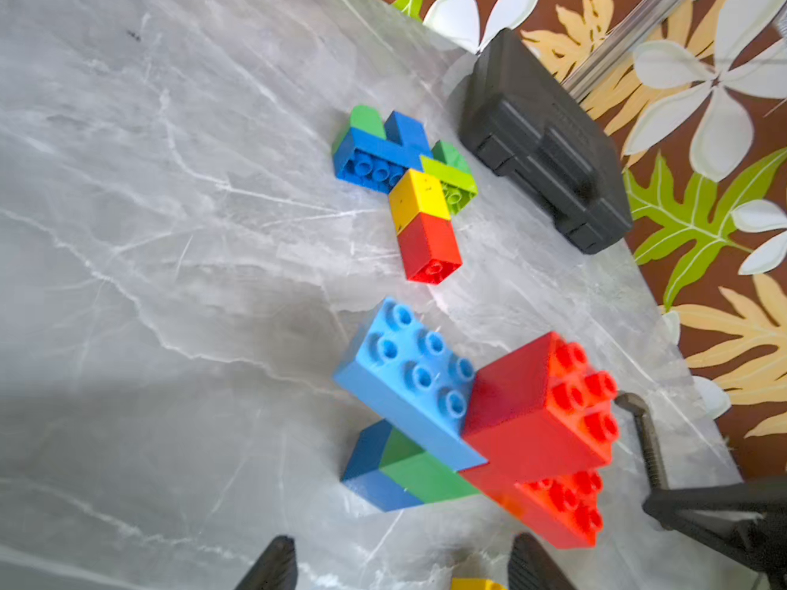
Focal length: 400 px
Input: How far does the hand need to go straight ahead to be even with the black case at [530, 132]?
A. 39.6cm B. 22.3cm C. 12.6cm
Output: A.
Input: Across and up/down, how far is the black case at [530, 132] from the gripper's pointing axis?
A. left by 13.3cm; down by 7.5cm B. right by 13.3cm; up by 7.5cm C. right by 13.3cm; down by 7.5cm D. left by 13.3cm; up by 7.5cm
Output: B.
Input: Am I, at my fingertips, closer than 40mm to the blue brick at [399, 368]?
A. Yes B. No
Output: B.
